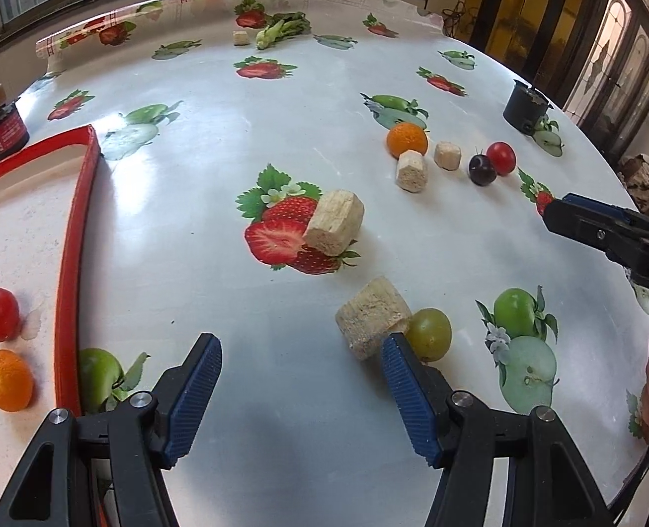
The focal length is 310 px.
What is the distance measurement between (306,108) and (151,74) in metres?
0.236

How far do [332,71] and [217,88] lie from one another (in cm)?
14.9

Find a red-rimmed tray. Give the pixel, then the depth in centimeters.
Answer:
(73, 231), 13.9 centimeters

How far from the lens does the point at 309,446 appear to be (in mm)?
124

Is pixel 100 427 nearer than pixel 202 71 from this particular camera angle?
Yes

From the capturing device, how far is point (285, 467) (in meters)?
0.117

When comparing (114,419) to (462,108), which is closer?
(114,419)

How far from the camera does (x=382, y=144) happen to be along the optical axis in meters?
0.255

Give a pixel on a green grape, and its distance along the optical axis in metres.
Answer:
(429, 328), 0.142 metres

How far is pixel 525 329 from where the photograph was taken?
175 millimetres

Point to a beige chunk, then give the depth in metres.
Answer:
[372, 317], 0.132 metres

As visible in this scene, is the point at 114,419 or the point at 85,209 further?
the point at 85,209

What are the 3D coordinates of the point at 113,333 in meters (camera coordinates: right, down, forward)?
(-0.114, 0.039, 0.135)

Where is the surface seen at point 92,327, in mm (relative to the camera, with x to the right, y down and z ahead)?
(-130, 37, 134)

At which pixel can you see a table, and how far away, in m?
(227, 132), 0.237 m

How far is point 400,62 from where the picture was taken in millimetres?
405

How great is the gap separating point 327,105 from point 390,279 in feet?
0.658

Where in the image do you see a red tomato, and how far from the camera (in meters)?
[502,158], 0.249 meters

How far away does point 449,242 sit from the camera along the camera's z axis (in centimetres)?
20.4

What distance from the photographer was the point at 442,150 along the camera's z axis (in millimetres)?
240

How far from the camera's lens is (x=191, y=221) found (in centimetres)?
18.2

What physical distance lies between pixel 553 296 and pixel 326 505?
21.8cm
